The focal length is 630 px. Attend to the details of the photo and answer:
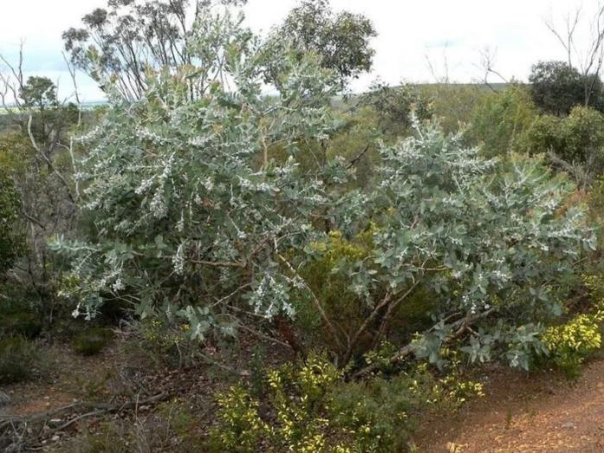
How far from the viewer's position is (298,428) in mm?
4164

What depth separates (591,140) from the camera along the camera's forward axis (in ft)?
44.2

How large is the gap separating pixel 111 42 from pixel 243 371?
17360 millimetres

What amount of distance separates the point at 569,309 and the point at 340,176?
8.31ft

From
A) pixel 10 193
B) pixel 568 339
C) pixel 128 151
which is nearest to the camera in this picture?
pixel 128 151

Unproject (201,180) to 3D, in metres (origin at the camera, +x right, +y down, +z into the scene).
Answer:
(-0.53, -0.24, 3.36)

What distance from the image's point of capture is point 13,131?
1835 centimetres

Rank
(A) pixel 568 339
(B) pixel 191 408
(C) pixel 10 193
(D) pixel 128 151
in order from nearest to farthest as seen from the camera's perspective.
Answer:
1. (D) pixel 128 151
2. (A) pixel 568 339
3. (B) pixel 191 408
4. (C) pixel 10 193

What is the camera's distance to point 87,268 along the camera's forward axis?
3.78 metres

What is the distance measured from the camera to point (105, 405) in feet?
17.6

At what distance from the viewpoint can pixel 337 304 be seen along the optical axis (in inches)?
198

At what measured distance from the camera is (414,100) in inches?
507

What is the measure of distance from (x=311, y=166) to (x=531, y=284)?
11.5 ft

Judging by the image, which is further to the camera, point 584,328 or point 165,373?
point 165,373

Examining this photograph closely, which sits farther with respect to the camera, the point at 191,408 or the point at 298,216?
the point at 191,408

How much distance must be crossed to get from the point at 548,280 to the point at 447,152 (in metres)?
1.12

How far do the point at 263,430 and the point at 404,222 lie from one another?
1.65 meters

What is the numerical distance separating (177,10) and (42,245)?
47.8ft

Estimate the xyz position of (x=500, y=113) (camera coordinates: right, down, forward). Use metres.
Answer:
(4.05, -2.30, 12.91)

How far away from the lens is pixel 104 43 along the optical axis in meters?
20.0

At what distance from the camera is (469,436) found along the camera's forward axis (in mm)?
4101

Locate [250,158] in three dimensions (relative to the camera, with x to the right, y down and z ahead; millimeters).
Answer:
(-309, -414, 3828)
